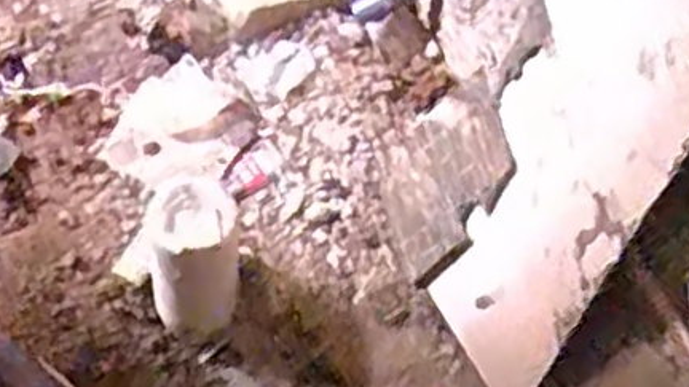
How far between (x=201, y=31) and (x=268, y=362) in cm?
40.3

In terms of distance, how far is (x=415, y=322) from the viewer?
1.084 meters

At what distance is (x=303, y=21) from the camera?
1243mm

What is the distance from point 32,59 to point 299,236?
1.277 feet

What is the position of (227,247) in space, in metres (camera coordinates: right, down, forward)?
(-0.114, 0.053, 1.004)

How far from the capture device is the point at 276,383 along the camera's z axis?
1.132 meters

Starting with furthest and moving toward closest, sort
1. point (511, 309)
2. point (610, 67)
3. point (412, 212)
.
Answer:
point (412, 212), point (511, 309), point (610, 67)

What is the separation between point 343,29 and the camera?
1.243m

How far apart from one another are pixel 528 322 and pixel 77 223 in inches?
19.28

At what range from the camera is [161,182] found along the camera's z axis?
3.738 feet

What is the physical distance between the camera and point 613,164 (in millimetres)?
859

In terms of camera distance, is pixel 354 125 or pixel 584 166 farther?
pixel 354 125

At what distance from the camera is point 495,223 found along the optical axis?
3.246ft

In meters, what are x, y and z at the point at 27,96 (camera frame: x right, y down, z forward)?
(-0.366, -0.112, 1.188)

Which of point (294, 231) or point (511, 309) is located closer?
point (511, 309)

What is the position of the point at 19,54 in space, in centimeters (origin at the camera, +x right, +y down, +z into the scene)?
(-38.4, -16.4, 121.5)

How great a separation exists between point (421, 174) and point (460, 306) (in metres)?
0.142

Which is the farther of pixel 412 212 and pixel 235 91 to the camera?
pixel 235 91

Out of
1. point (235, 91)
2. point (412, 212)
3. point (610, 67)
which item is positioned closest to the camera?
point (610, 67)

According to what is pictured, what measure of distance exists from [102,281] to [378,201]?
1.007 feet

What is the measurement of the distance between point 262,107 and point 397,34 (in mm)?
190

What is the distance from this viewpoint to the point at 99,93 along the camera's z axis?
1.190 meters

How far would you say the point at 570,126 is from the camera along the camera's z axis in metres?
0.896
